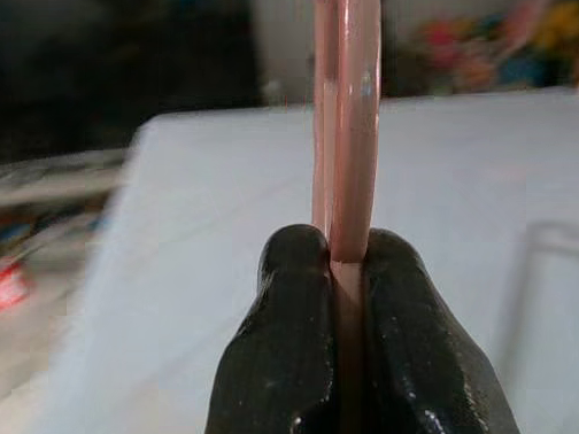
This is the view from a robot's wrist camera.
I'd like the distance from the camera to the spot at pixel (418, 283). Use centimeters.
7.2

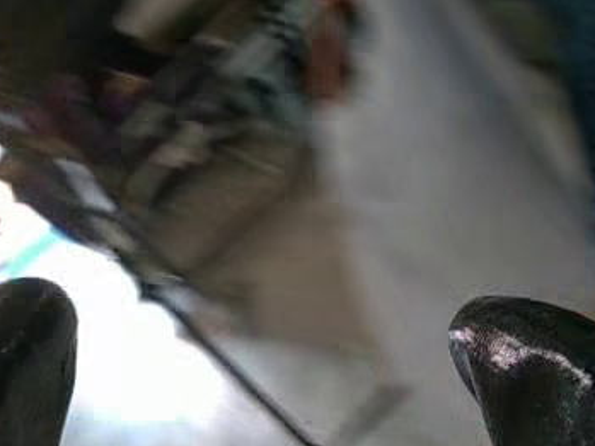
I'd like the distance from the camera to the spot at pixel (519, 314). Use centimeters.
9.2

